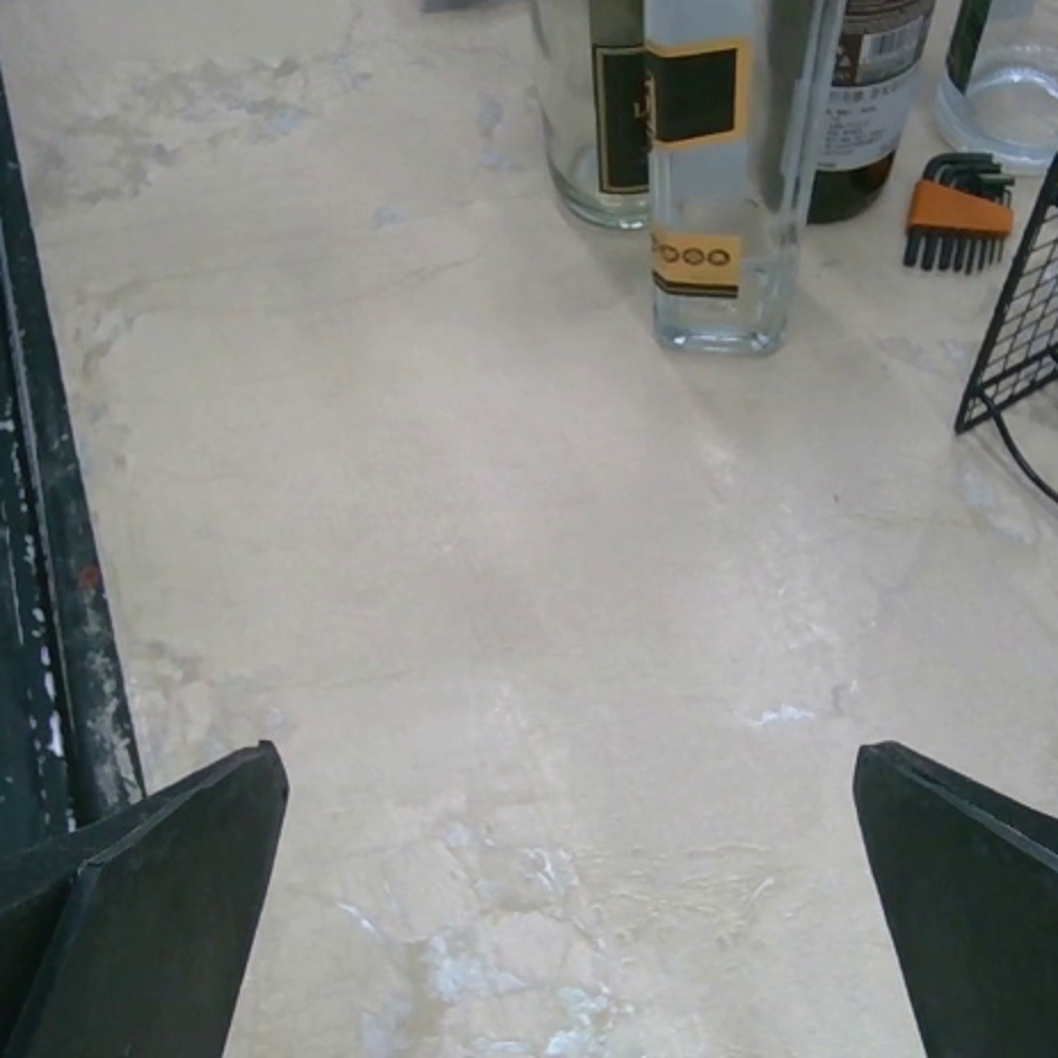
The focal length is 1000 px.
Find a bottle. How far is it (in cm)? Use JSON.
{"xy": [746, 17], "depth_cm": 32.4}
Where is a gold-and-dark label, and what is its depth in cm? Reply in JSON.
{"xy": [698, 74], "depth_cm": 34.2}
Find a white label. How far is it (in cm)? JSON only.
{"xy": [867, 108], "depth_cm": 44.6}
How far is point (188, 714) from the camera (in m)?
0.393
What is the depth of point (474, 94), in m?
0.580
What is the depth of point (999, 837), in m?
0.098
